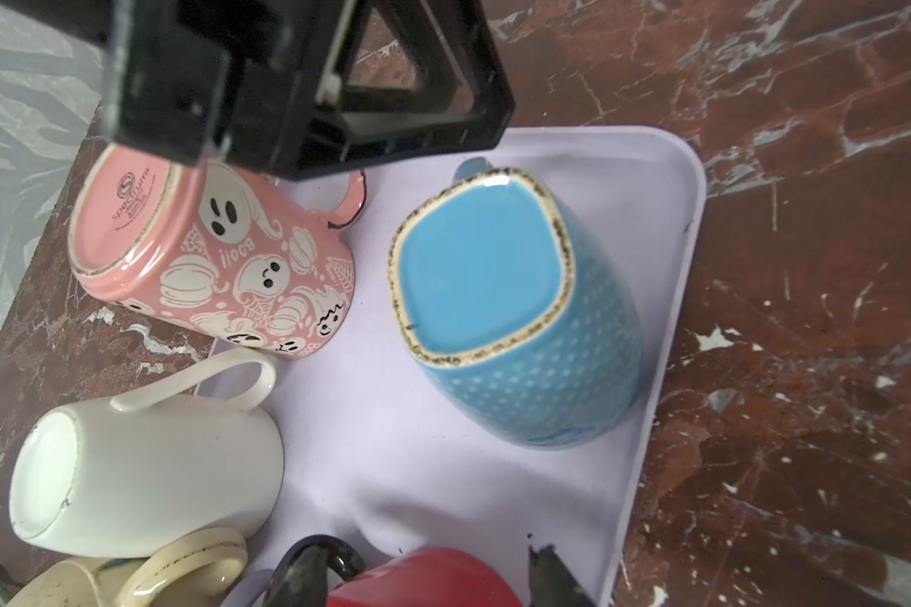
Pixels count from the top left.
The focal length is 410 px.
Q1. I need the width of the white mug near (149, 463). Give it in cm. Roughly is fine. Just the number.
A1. 7

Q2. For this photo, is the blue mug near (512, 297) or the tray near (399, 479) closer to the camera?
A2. blue mug

